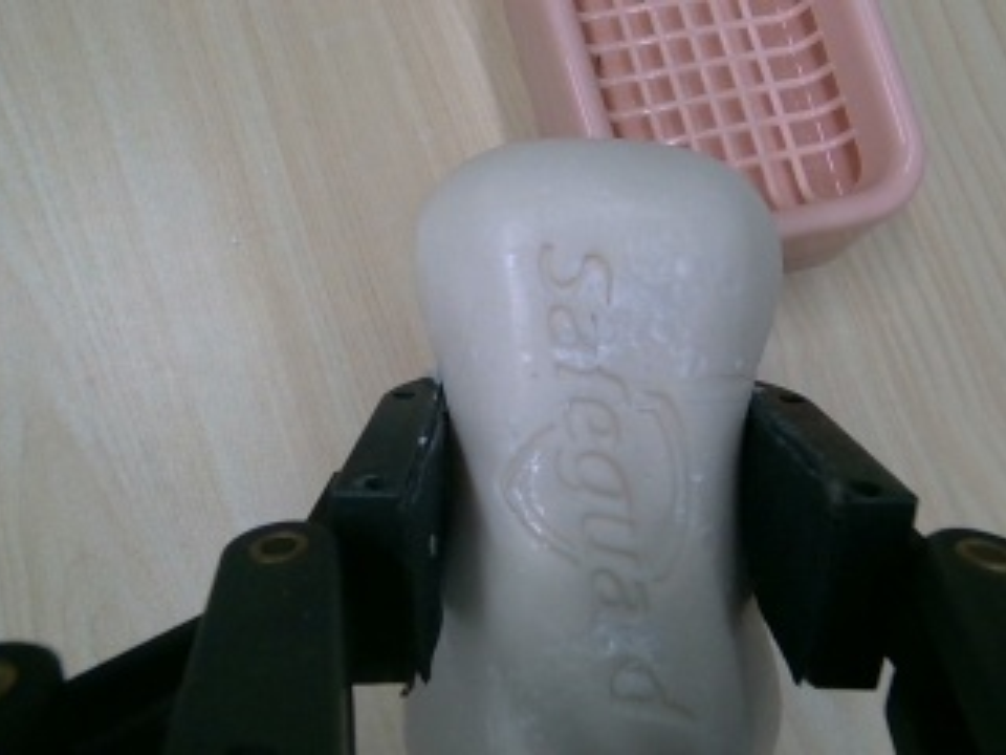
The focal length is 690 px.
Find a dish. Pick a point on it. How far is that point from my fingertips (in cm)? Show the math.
Where the fingertips would meet: pixel (574, 417), depth ≈ 11.2 cm
Dish: pixel (734, 95), depth ≈ 18.4 cm
Forward = object depth - fingertip depth = 18.4 - 11.2 = 7.2 cm
Right of the fingertips ≈ 4.9 cm
Down from the fingertips ≈ -8.2 cm
Distance = √(forward² + right² + down²) = √(7.2² + 4.9² + (-8.2)²) = 12.0 cm
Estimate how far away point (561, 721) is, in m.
0.069
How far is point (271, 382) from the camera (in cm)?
17.7
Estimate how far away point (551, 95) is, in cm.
17.6
